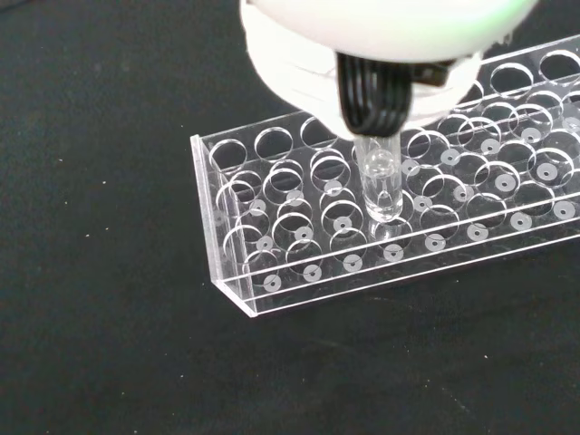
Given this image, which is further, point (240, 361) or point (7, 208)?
point (7, 208)

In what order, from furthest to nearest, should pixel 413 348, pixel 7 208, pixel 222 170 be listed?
pixel 7 208, pixel 222 170, pixel 413 348

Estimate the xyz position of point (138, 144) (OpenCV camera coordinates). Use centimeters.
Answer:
(-10.3, -4.9, 37.1)

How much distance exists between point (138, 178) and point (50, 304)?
0.094m

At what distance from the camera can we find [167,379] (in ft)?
1.011

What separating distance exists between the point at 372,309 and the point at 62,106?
258 mm

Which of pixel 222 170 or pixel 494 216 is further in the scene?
pixel 222 170

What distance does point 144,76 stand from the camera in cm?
39.2

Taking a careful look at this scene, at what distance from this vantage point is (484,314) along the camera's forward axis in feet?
0.974

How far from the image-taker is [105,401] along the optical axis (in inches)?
12.15

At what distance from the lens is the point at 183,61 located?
393 mm

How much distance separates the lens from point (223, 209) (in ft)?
0.917

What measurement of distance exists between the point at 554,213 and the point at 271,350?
6.84 inches

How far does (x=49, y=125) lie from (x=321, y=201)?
20.3 centimetres

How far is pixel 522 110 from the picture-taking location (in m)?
0.332

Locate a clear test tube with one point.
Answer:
(381, 187)

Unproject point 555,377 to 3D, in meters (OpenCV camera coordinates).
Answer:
(0.132, 0.080, 0.281)

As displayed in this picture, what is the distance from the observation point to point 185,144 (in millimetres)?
366
